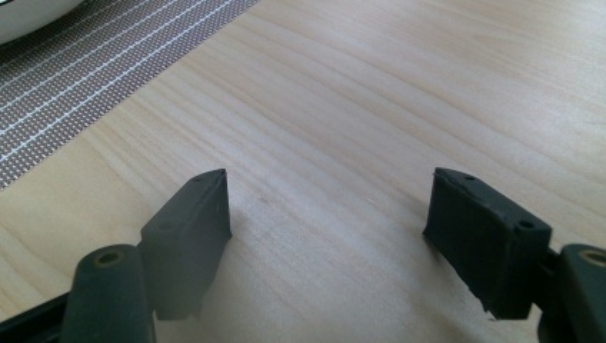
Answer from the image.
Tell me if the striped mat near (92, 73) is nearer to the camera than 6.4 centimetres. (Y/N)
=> N.
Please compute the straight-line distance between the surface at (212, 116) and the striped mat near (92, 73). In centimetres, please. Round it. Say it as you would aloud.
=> Seven centimetres.
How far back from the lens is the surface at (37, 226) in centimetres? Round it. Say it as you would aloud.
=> Eleven centimetres.
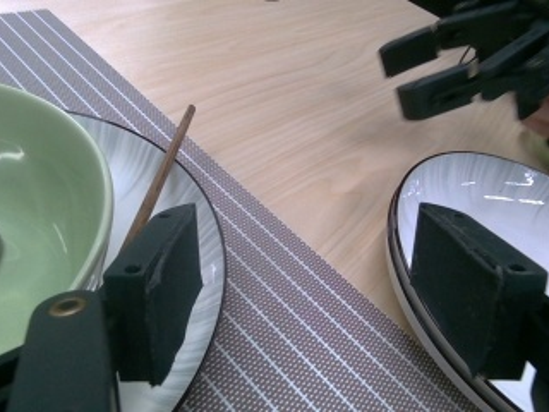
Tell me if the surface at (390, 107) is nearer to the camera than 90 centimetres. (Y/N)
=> Y.
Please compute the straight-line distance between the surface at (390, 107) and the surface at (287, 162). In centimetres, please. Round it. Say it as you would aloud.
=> Fourteen centimetres.
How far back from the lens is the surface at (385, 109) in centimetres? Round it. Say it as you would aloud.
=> Thirty-four centimetres.
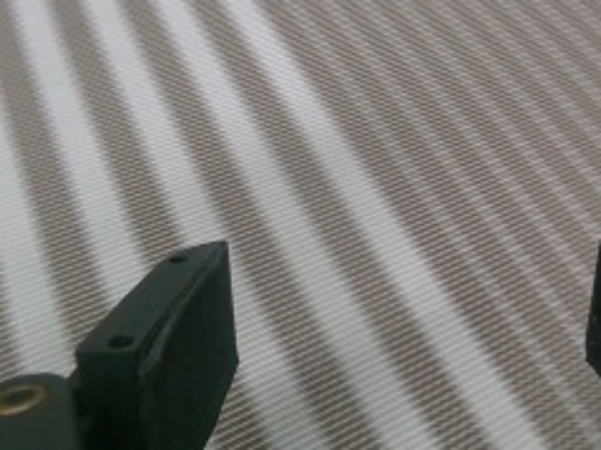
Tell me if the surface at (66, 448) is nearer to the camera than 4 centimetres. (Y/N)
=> N.
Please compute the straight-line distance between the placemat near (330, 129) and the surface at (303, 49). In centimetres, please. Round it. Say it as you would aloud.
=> Four centimetres.
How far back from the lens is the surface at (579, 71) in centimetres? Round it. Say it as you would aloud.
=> Eighteen centimetres.
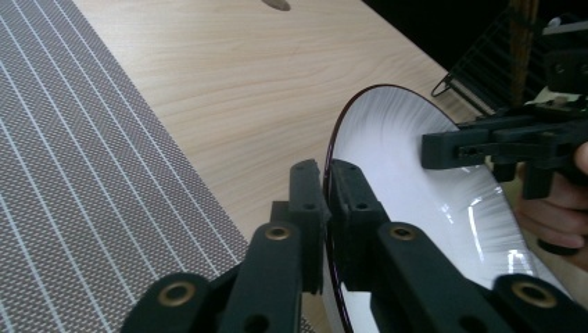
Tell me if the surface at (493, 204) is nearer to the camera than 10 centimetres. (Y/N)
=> N.
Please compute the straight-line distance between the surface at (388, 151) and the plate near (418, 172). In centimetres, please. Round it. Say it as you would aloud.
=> Three centimetres.
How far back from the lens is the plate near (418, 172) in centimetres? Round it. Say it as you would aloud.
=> Twenty centimetres.
